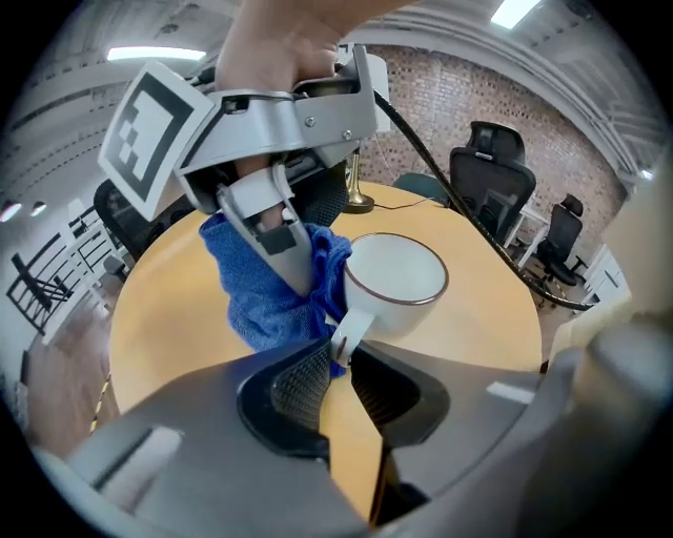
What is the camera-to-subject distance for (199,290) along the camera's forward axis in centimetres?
18.9

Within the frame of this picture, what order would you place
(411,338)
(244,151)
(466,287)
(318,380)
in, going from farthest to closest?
(466,287)
(411,338)
(318,380)
(244,151)

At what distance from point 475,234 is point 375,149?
1.950 metres

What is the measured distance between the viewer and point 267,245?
9.7cm

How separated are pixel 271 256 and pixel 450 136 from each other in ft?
8.081

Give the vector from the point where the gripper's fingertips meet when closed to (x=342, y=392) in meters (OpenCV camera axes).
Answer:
(-0.005, 0.060, 0.008)

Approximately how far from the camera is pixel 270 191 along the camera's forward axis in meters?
0.088

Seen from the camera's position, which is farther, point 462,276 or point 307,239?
point 462,276

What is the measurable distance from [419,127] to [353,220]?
6.891 ft

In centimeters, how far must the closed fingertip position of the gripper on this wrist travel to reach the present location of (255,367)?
6.8

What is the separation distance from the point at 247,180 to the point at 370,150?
2.254 m

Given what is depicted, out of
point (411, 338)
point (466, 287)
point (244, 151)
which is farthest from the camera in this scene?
point (466, 287)

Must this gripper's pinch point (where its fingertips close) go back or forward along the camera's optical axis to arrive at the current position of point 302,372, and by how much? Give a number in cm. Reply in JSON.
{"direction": "back", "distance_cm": 3.8}

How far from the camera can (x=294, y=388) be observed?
0.215 feet

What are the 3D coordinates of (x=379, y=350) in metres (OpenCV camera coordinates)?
(0.024, 0.051, 0.086)

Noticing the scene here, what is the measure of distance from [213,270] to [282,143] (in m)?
0.247

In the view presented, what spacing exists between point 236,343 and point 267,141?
0.182 metres

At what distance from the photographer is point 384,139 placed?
164.0 centimetres

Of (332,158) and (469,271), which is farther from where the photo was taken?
(469,271)

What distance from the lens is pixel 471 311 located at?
0.183 m

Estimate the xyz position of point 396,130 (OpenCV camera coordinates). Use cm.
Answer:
(70.7, -163.9, 153.6)

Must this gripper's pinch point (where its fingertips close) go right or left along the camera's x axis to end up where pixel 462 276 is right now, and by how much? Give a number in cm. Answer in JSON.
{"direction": "right", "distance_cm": 20.8}

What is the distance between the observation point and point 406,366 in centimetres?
6.6

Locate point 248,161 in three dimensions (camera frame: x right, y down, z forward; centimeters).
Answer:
(-5.5, -6.3, 7.8)

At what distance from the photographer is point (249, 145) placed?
2.45 inches

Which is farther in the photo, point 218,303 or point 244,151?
point 218,303

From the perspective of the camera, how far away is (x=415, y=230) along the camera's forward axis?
0.350m
